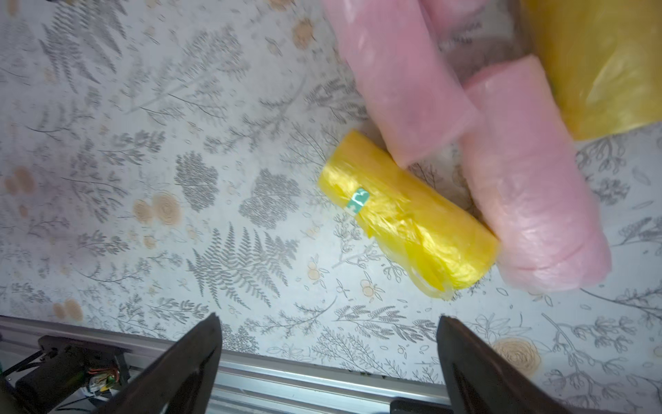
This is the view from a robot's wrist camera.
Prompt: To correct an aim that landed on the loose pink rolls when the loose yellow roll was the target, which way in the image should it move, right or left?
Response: left

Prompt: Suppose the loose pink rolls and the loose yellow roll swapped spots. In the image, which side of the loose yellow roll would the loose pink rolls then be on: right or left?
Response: left

